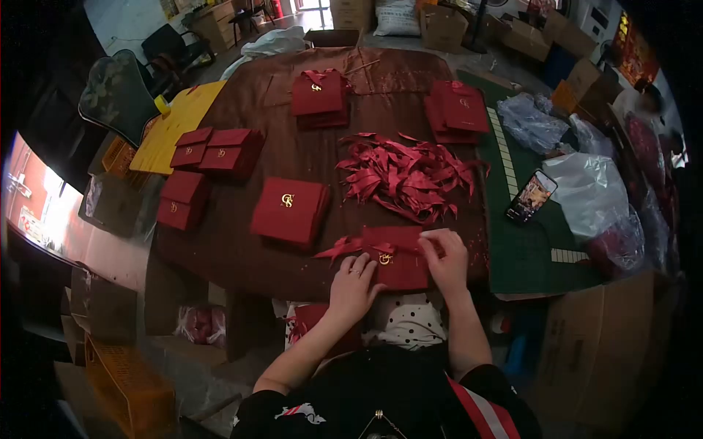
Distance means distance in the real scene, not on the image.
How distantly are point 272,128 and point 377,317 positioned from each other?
627 mm

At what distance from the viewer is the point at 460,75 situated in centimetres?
73.8

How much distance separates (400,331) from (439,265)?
0.24 m

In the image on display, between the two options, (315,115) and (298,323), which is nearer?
(298,323)

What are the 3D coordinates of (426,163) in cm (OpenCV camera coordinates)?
(18.6, -14.0, 52.5)

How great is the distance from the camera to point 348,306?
1.249 ft

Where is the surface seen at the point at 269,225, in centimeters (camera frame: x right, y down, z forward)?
(-18.3, 1.1, 48.4)

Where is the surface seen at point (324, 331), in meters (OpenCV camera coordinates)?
(-0.047, 0.199, 0.368)

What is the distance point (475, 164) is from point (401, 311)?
0.44 metres

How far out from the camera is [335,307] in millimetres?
391

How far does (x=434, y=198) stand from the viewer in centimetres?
49.8

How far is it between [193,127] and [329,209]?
0.73 meters

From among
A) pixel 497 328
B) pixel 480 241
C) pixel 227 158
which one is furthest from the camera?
pixel 497 328

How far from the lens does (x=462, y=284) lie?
1.167 ft

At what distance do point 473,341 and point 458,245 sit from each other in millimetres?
192

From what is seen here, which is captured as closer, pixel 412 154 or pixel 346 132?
pixel 412 154

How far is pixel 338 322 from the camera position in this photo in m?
0.37

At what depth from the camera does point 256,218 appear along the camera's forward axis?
0.49 metres

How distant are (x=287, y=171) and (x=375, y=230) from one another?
0.28m

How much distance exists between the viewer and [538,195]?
15.47 inches

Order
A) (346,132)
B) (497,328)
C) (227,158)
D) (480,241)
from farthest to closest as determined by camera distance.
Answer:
1. (497,328)
2. (346,132)
3. (227,158)
4. (480,241)

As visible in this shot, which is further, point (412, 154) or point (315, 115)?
point (315, 115)

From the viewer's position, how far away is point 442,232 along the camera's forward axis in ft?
1.24
